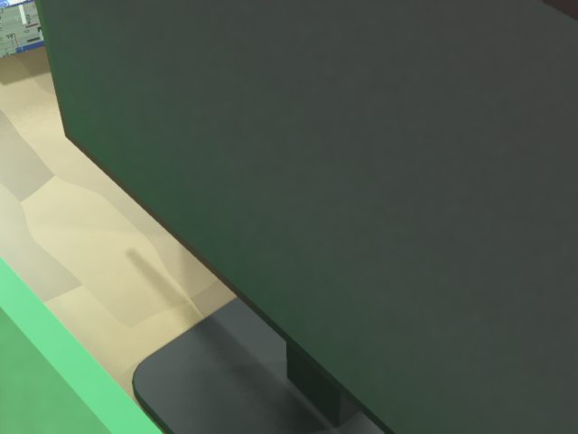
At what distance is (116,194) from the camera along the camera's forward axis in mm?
885

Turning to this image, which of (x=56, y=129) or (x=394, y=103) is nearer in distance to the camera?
(x=394, y=103)

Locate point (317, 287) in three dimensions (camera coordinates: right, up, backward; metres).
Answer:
(0.017, -0.041, -0.611)

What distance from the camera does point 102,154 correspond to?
2.562ft

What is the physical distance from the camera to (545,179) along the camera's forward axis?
407 millimetres

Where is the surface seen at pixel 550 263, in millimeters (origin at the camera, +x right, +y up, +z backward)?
(109, -19, -431)

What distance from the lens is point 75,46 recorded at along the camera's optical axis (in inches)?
28.21

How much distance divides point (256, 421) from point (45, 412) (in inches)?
5.72

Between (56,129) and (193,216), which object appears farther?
(56,129)

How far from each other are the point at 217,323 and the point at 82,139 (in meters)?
0.18

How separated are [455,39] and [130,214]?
1.664 ft

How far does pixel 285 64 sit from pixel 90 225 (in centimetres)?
39.2

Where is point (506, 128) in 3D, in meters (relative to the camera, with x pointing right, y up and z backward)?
(0.086, 0.035, -0.411)

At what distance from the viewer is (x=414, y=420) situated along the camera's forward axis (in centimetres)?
59.9

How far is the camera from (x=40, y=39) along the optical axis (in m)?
1.02

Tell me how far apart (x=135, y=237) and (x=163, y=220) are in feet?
0.36

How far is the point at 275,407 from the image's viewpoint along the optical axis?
2.385 feet

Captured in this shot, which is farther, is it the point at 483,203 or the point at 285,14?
the point at 285,14

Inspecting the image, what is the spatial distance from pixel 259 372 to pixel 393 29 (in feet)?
1.22

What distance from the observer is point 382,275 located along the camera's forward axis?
0.54m

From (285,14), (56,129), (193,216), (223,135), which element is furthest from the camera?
(56,129)

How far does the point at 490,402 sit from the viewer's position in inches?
20.61

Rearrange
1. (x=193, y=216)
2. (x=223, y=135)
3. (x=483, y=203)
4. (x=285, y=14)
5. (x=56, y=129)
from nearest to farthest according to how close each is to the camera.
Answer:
(x=483, y=203) < (x=285, y=14) < (x=223, y=135) < (x=193, y=216) < (x=56, y=129)
